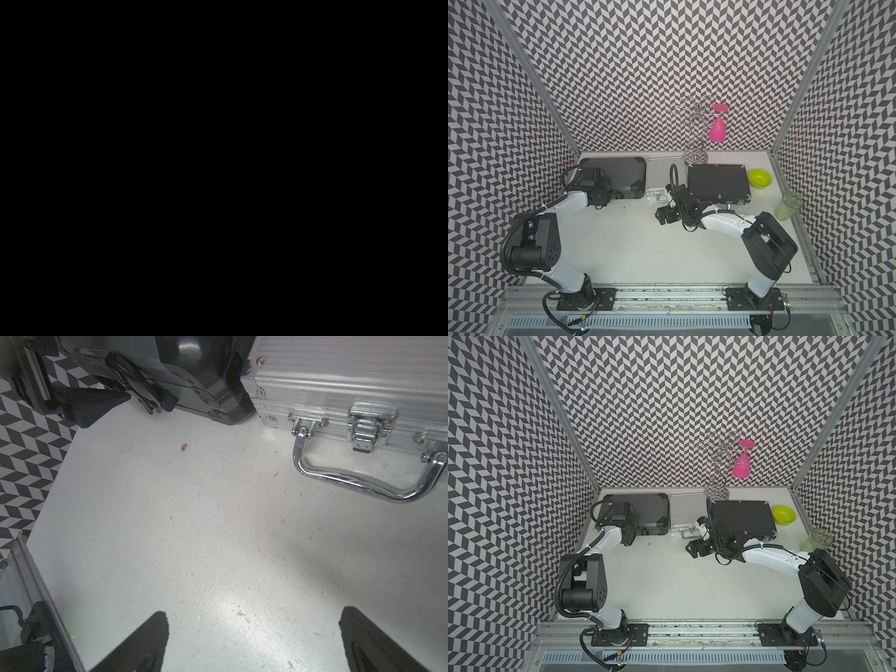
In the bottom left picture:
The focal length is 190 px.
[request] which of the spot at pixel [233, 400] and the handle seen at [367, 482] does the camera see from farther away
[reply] Looks like the spot at pixel [233, 400].
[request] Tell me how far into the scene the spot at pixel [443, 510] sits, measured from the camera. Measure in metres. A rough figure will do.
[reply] It's roughly 0.13m from the lens.
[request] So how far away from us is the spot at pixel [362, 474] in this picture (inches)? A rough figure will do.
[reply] 6in, roughly.
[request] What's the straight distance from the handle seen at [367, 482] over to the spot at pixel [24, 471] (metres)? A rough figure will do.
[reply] Roughly 0.59m.
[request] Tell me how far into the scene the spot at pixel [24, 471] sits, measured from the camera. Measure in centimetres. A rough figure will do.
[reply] About 41cm from the camera.
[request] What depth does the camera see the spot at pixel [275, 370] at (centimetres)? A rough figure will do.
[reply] Looks like 14cm.
